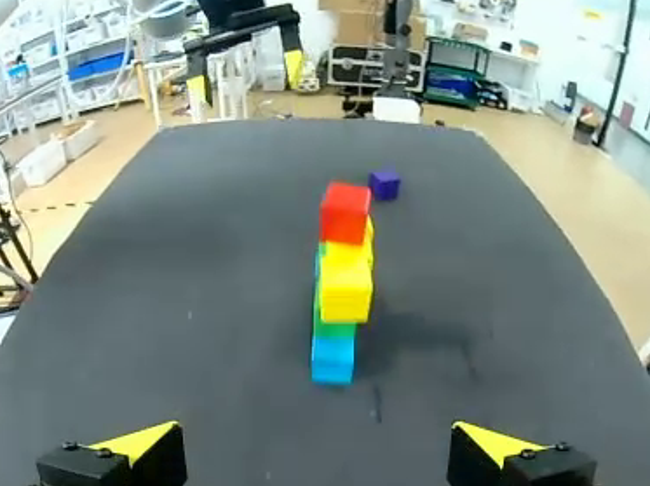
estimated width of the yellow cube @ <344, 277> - 32 mm
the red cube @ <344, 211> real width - 30 mm
